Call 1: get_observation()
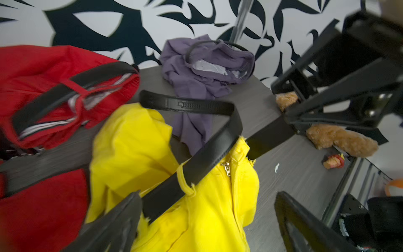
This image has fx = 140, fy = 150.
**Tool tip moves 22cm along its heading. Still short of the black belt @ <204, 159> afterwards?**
nope

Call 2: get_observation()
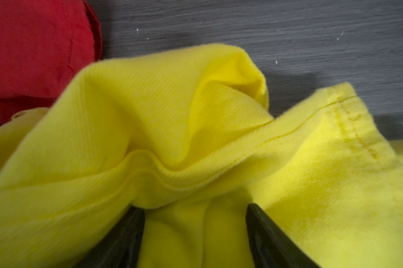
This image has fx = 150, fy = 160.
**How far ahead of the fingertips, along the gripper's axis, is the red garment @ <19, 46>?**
5.0cm

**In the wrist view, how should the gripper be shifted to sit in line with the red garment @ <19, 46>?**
left 11.5cm; up 8.9cm

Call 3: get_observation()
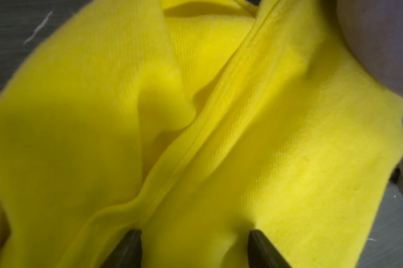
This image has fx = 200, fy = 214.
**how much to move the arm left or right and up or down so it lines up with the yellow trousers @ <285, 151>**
right 4.5cm; up 3.8cm

